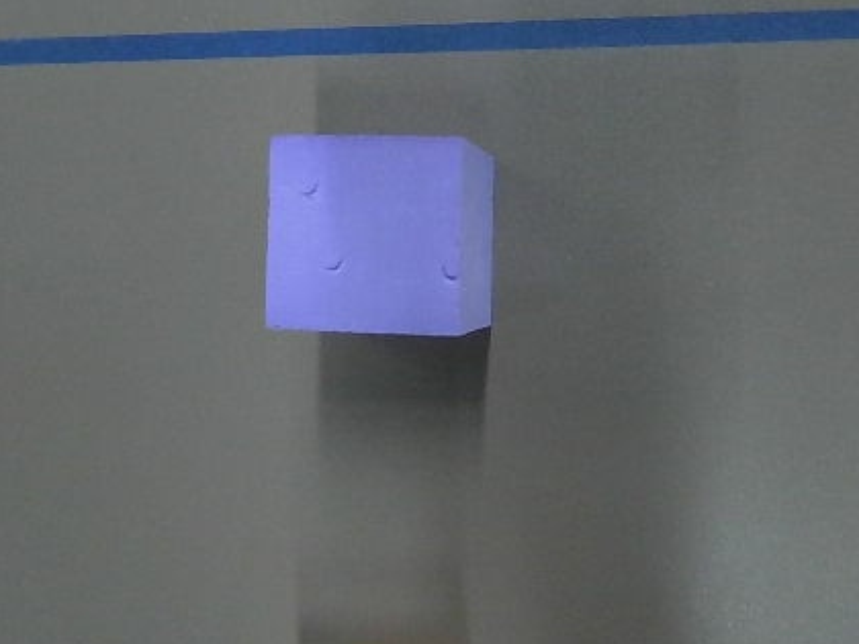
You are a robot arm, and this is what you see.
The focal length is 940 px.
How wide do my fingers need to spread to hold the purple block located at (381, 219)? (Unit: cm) 7.3 cm wide.
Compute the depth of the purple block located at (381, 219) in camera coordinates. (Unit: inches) Depth: 11.2 in.
